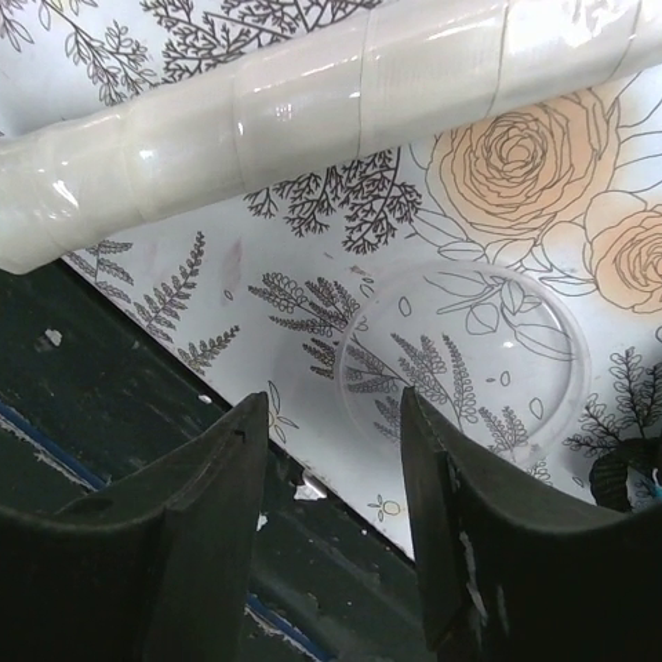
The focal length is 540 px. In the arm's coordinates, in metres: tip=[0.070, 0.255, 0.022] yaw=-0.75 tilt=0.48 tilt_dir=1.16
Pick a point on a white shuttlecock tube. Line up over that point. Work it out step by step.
White shuttlecock tube: at (410, 69)
Spot straight below the gripper: (340, 387)
Error right in the picture ≈ 0.018 m
Error up in the picture ≈ 0.084 m
Picture right, in the arm's axes = (cos(yaw), sin(yaw)) = (cos(-0.75), sin(-0.75)) = (0.732, -0.682)
Picture up, in the arm's axes = (-sin(yaw), cos(yaw)) = (0.682, 0.732)
Move = error right × picture right + error up × picture up = 0.018 × (0.732, -0.682) + 0.084 × (0.682, 0.732) = (0.070, 0.049) m
New position = tip + move = (0.070, 0.255) + (0.070, 0.049) = (0.140, 0.304) m
Length of the move = √(0.070² + 0.049²) = 0.085 m
Already lined up (within 0.02 m)? 0.085 ≥ 0.02, so no
